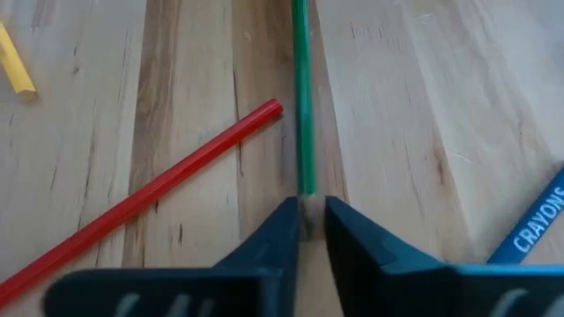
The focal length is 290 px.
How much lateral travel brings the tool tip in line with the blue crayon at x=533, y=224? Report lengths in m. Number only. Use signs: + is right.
0.078

